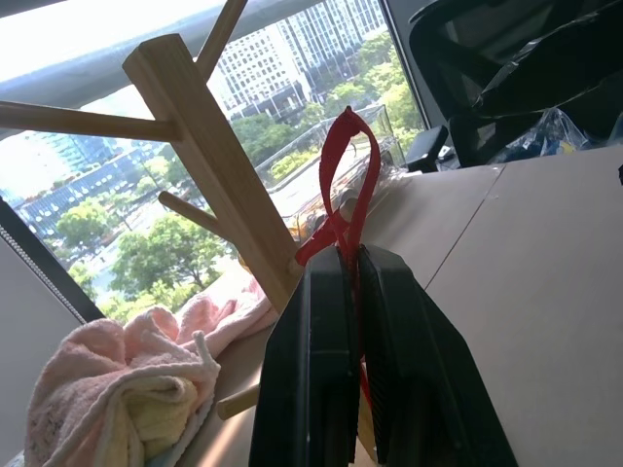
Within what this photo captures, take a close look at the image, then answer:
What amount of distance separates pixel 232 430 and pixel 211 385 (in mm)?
43

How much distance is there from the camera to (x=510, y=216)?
416 millimetres

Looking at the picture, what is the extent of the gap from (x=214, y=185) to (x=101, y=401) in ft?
0.748

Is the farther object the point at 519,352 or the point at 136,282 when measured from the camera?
the point at 136,282

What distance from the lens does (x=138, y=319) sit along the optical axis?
410mm

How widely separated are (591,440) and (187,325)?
1.210ft

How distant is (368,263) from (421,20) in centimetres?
119.7

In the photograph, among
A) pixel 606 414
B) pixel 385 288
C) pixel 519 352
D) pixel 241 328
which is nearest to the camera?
pixel 385 288

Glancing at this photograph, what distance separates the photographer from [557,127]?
37.26 inches

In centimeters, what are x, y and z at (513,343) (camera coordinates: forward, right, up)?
(27.4, 14.5, -7.8)

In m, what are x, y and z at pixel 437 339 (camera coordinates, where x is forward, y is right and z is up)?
(0.064, 0.021, -0.018)

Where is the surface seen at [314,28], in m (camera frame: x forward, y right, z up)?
(1.304, 0.012, 0.708)

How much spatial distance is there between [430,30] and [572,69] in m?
1.076

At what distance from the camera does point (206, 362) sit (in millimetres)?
347

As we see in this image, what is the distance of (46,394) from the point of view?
0.336 m

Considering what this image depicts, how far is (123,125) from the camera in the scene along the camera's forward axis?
0.447ft

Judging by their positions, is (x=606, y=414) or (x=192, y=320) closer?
(x=606, y=414)

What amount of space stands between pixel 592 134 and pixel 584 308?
2.902 feet

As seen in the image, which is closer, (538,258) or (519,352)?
(519,352)

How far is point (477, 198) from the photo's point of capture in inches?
19.02

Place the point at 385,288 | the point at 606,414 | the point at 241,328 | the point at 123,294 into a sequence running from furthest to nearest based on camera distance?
the point at 123,294 → the point at 241,328 → the point at 606,414 → the point at 385,288

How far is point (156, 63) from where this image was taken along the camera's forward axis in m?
0.143

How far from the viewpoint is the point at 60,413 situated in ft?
1.031
